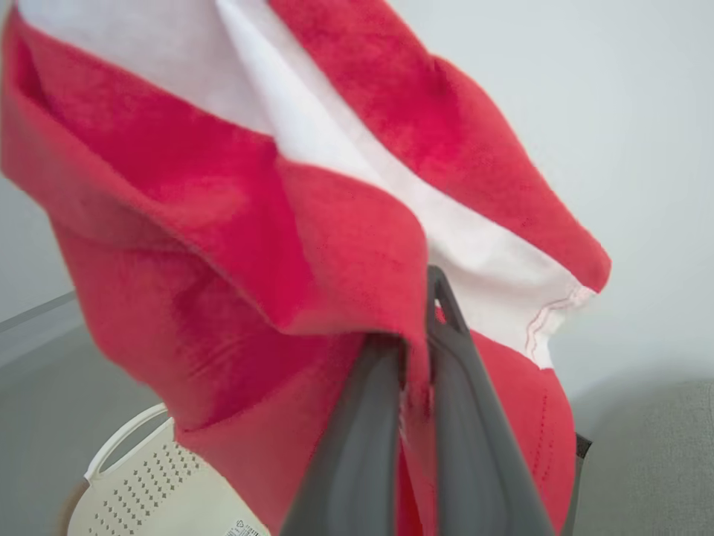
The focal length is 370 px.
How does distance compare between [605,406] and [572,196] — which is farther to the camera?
[605,406]

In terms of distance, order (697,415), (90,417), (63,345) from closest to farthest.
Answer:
(697,415) < (90,417) < (63,345)

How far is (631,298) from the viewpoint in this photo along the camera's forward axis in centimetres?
45.7

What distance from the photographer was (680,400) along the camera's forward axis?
0.381m

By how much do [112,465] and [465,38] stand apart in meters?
0.641

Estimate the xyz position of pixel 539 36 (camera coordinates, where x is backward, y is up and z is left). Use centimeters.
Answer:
(-39.4, 26.7, -20.9)

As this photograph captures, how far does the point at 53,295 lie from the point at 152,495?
0.402m

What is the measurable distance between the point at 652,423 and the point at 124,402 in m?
0.775

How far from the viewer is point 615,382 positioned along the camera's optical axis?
1.718 feet

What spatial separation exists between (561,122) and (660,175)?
0.128 metres

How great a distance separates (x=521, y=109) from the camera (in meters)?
0.440

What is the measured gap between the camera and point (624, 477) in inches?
15.11

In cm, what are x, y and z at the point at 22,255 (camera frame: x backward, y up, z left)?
(-60.7, 1.9, 51.7)

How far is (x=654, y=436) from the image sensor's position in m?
0.374

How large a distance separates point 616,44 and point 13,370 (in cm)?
99.9

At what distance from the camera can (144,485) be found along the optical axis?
1.529 ft

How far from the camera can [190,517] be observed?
0.510m

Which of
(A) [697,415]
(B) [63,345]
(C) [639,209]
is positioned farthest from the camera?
(B) [63,345]

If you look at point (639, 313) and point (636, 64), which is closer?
point (636, 64)

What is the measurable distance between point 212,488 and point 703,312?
2.304 ft

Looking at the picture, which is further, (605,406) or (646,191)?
(605,406)

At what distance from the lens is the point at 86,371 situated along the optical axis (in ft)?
2.234

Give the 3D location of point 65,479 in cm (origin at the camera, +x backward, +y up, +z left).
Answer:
(-53.6, -29.4, 40.4)
